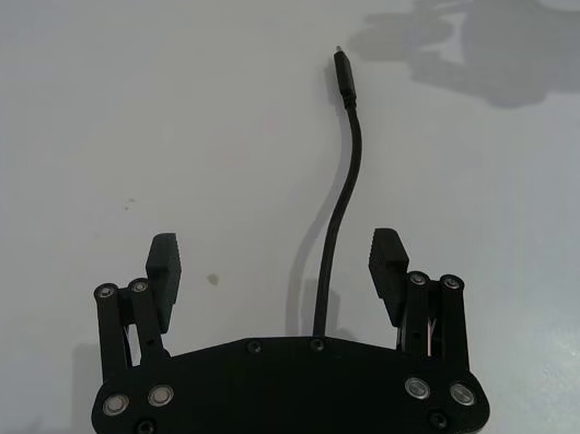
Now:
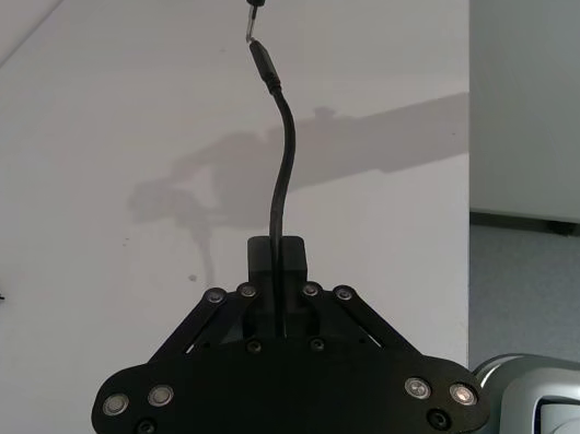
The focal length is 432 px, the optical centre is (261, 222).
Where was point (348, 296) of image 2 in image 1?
on the gripper
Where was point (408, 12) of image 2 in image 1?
out of view
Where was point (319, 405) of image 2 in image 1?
on the gripper
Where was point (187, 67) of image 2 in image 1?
out of view
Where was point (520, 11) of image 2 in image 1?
out of view
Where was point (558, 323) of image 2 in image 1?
out of view
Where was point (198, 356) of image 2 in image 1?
on the gripper
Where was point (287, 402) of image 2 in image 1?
on the gripper
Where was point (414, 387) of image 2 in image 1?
on the gripper
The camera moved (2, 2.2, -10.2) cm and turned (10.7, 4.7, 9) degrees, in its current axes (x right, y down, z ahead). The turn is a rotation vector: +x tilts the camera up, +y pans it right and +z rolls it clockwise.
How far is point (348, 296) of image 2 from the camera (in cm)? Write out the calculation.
In image 1: it moves with the camera, so can't triangulate
Depth by eye ≈ 14.4 cm
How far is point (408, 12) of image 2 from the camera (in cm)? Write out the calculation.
In image 1: out of view, so can't triangulate
Depth by eye ≈ 43.7 cm
